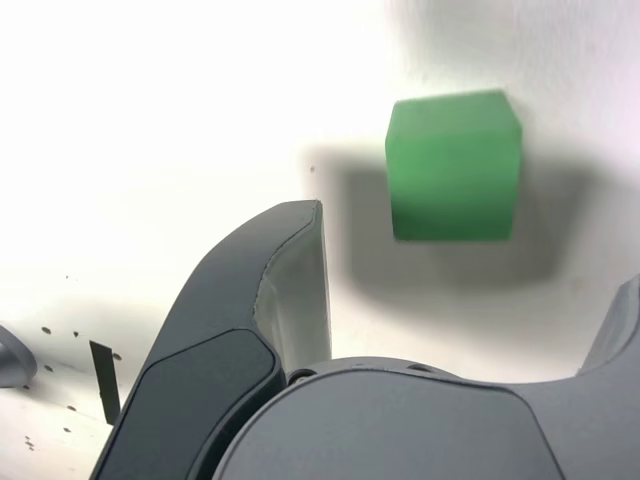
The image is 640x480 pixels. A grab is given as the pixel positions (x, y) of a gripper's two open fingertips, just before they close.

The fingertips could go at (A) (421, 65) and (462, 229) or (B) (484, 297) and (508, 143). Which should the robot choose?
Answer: A

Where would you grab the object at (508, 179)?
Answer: [[367, 161], [538, 150]]

